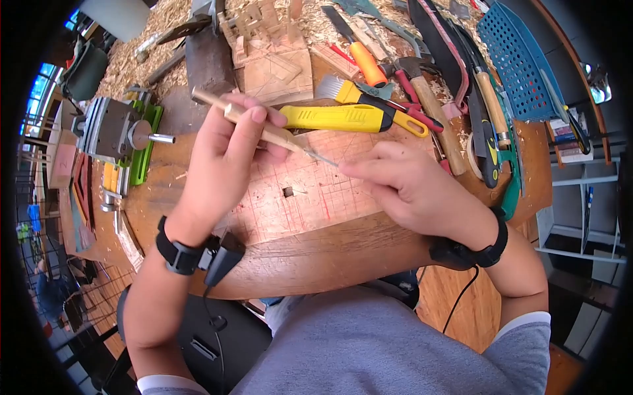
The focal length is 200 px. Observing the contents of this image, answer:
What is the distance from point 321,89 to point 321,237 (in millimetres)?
193

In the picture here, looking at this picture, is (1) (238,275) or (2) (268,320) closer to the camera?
(1) (238,275)

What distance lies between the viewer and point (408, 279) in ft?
1.338

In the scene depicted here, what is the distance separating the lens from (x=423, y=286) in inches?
40.31

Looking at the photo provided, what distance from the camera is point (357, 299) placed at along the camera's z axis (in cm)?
31.3

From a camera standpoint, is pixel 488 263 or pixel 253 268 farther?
pixel 253 268

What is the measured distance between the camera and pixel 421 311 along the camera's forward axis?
1016mm

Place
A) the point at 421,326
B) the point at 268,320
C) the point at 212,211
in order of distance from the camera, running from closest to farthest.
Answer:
1. the point at 212,211
2. the point at 421,326
3. the point at 268,320

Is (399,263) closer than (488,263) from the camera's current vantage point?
No

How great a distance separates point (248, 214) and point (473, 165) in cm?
33.2

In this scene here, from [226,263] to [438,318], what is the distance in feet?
4.513

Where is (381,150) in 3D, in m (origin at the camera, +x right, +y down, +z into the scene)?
(0.060, -0.049, 0.200)

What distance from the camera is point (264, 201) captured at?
0.237m

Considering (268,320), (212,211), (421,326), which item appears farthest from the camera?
(268,320)

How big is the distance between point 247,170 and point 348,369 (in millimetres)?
243

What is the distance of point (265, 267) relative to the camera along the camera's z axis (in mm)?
252

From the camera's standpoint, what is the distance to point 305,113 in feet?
0.746

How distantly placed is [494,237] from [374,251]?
0.154 metres

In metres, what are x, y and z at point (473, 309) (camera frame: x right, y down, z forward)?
(1.115, 0.829, 1.020)

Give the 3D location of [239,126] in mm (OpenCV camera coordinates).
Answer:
(-71, -60, 154)

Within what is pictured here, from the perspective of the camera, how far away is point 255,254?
0.831ft

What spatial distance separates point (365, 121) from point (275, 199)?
141 millimetres

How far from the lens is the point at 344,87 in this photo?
235 millimetres
